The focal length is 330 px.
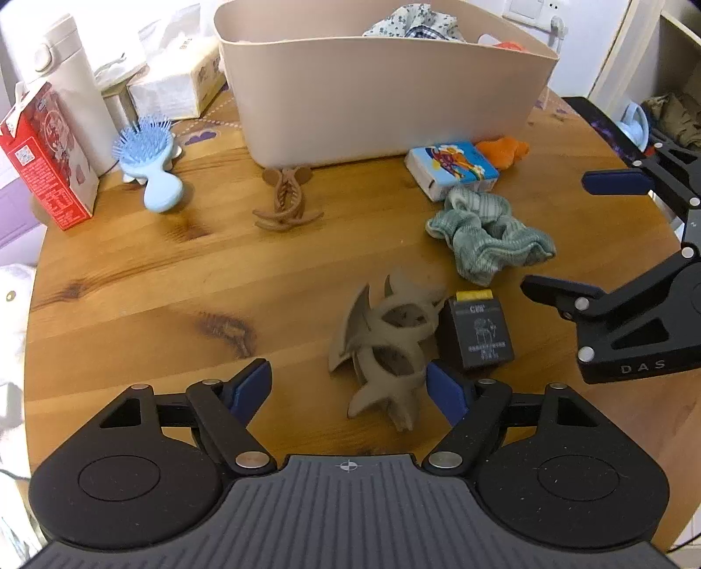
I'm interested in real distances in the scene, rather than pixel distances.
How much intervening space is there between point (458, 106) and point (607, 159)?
0.996ft

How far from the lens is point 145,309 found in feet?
0.63

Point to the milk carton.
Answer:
(46, 161)

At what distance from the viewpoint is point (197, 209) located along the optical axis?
23.3 centimetres

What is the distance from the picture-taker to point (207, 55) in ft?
0.84

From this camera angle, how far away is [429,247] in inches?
8.92

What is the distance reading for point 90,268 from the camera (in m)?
0.20

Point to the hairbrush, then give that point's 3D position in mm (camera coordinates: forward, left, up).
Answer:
(149,157), at (232, 173, 113)

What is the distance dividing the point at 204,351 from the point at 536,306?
22.7 centimetres

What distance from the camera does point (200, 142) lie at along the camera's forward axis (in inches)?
10.80

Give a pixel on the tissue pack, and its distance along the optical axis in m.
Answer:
(451, 168), 0.238 m

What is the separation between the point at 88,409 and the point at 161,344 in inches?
2.99

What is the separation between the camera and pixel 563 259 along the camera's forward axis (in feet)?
0.76

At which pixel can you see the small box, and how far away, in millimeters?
(477, 333), 163 millimeters

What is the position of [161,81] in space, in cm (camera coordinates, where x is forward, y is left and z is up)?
(24.3, 18.9, 20.9)

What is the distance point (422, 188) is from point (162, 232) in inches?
8.20

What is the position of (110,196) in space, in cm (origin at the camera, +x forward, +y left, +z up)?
(24.0, 22.3, 8.4)

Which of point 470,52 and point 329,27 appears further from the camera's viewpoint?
point 329,27

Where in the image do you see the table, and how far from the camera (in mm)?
(132, 279), 201 mm

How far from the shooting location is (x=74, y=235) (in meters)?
0.22

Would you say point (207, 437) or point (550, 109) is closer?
point (207, 437)

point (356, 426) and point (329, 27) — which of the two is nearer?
point (356, 426)

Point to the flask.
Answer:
(71, 87)
